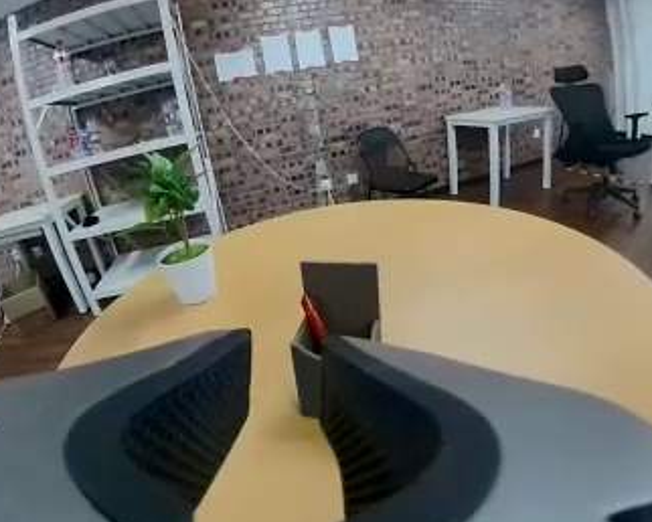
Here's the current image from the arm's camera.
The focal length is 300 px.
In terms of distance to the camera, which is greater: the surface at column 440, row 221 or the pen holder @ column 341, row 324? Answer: That would be the surface at column 440, row 221.
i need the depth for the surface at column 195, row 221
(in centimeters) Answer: Around 215.1 centimeters.
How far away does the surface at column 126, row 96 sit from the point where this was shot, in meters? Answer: Close to 1.678 meters.
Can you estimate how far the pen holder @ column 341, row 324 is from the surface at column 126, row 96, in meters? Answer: I'd say 2.307 meters.
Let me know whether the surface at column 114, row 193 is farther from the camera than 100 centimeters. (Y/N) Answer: Y
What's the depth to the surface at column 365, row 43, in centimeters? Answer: It's about 197.6 centimeters away.
